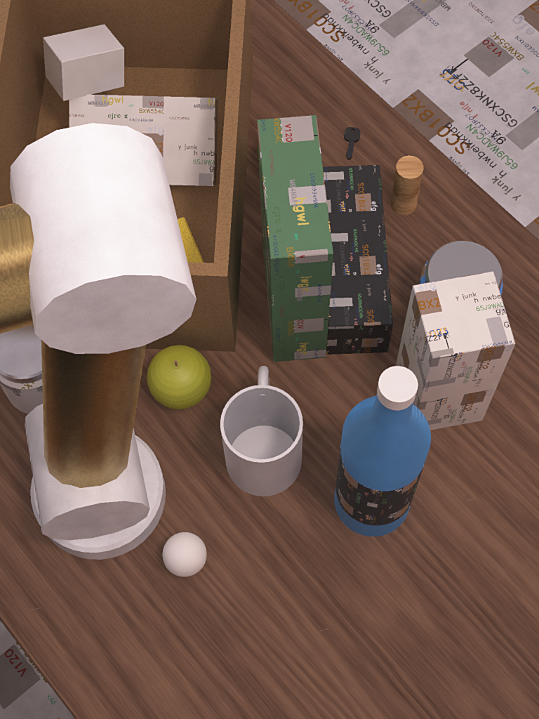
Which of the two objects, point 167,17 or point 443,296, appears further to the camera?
point 167,17

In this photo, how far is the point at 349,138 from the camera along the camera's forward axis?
4.352ft

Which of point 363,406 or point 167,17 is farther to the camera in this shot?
point 167,17

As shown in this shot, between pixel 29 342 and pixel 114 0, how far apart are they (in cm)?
41.1

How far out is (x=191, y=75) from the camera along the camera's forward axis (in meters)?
1.367

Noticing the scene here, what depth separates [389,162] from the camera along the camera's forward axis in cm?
131.7

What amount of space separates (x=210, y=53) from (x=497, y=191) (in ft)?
3.632

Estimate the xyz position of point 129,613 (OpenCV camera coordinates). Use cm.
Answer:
(-13.5, 24.6, 111.2)

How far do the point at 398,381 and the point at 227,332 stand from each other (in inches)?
13.18

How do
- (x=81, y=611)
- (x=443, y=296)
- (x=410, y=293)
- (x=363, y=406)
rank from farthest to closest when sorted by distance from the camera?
(x=410, y=293) → (x=81, y=611) → (x=443, y=296) → (x=363, y=406)

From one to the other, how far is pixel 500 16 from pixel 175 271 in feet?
6.622

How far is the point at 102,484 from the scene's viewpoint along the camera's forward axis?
40.03 inches

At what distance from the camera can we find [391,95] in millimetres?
2414

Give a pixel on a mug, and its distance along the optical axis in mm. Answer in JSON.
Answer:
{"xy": [262, 436], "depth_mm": 1180}

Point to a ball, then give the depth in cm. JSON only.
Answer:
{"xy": [184, 554], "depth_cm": 109.2}

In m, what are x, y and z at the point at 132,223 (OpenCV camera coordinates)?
(-0.081, -0.080, 0.678)

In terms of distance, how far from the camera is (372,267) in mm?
1183

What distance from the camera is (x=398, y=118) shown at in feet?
4.401

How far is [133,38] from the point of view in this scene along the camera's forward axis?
1326 millimetres
